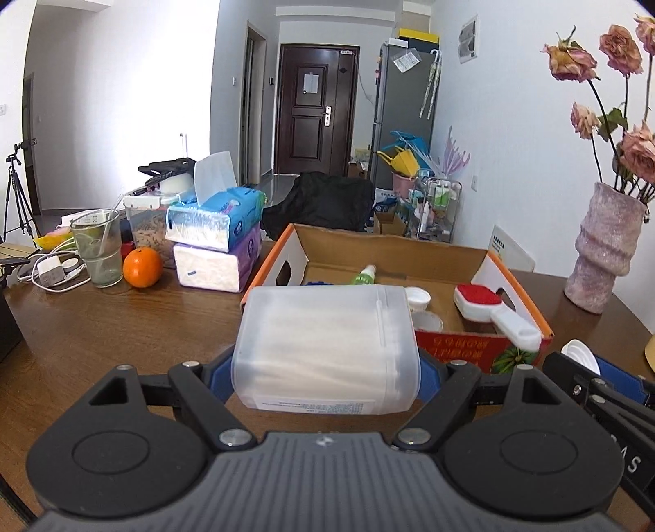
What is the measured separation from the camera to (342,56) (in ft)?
11.89

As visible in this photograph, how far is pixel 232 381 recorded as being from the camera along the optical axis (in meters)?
0.12

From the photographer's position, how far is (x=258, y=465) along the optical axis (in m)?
0.05

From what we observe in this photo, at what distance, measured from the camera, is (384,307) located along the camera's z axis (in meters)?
0.14

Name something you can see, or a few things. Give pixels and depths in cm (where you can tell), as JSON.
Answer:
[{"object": "table", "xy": [102, 327], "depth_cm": 31.6}, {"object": "red cardboard box", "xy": [471, 348], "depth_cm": 26.8}, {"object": "glass", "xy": [98, 248]}, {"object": "red-and-white brush", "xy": [489, 305], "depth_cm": 32.2}, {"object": "translucent white plastic box", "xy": [326, 348], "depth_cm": 12.5}]

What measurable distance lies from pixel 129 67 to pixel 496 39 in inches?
118.67

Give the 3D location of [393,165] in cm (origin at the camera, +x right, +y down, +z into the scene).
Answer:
(58.5, -94.3, 251.6)

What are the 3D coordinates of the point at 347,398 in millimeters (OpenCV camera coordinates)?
(8, 51, 117)

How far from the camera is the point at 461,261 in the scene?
0.47m

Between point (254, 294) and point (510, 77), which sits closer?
point (254, 294)

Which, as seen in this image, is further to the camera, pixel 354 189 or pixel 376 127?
pixel 376 127

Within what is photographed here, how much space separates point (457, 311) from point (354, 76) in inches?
174.86

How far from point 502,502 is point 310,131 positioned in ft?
15.50

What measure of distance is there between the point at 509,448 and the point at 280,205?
5.448 ft

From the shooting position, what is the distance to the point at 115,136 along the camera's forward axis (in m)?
2.29

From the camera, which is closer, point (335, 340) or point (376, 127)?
point (335, 340)

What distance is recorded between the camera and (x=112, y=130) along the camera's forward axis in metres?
2.26

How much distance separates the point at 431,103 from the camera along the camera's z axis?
2.45m
